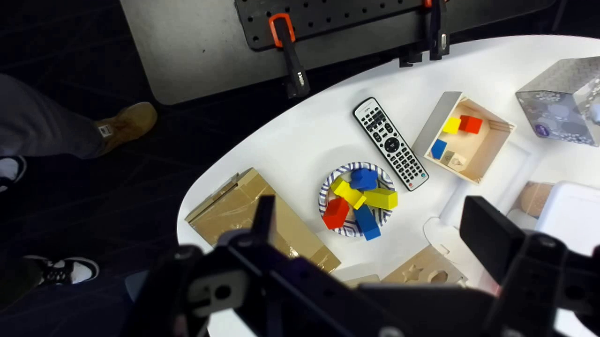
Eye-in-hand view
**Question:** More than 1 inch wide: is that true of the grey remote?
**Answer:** yes

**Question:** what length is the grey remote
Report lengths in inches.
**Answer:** 8.0 inches

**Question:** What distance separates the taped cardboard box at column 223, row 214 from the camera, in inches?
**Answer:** 24.1 inches

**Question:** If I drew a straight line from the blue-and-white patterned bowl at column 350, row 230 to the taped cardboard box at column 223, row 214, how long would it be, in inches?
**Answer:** 9.7 inches

